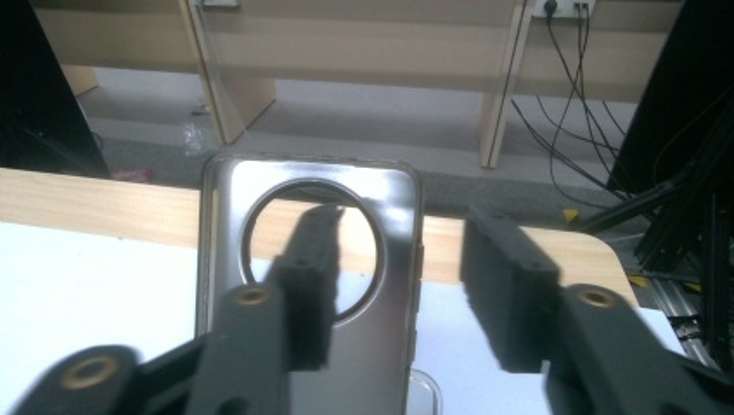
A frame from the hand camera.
Question: what depth is pixel (x=151, y=166) at
Answer in m. Tell me briefly.
Answer: 1.62 m or so.

Question: Pixel (x=554, y=344) and pixel (x=329, y=26): distance, in m? Tell me briefly.
Answer: Looks like 1.49 m.

Question: What depth does the camera see pixel (x=54, y=63) at, in m? Tell me briefly.
Answer: Somewhere near 1.09 m.

Question: Pixel (x=329, y=26) and pixel (x=128, y=239): which of them is farther from the lens? Answer in a sentence.
Answer: My answer is pixel (x=329, y=26).

